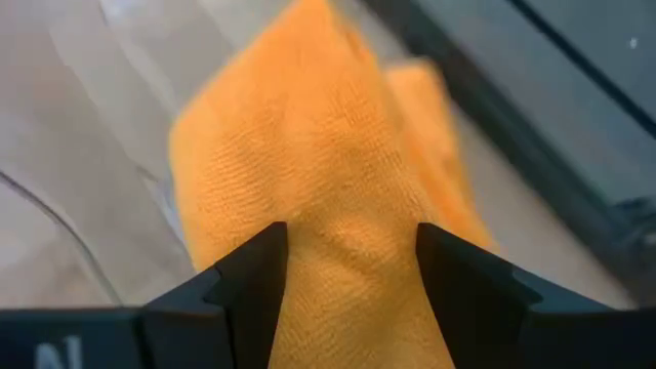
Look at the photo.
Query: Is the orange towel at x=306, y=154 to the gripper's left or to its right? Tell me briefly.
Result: To bring the tool in line with the orange towel at x=306, y=154, nudge it left.
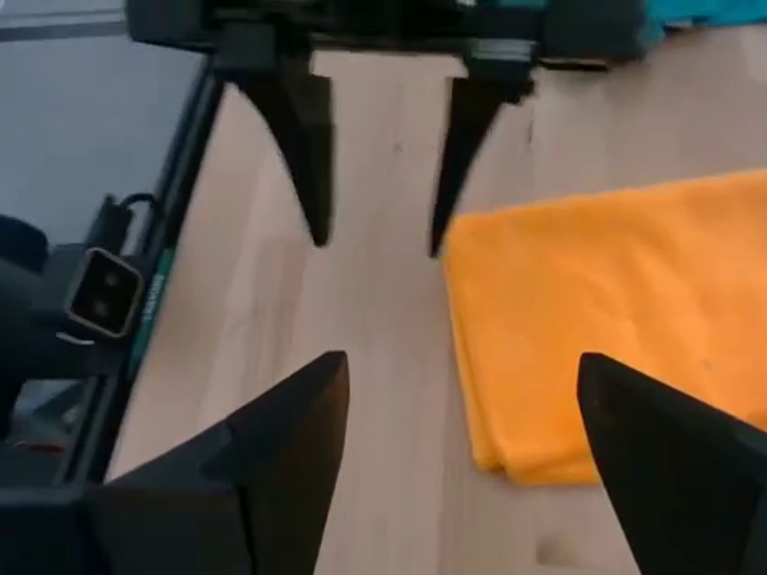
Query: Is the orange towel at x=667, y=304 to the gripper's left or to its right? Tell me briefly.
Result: To bring the tool in line with the orange towel at x=667, y=304, nudge it right.
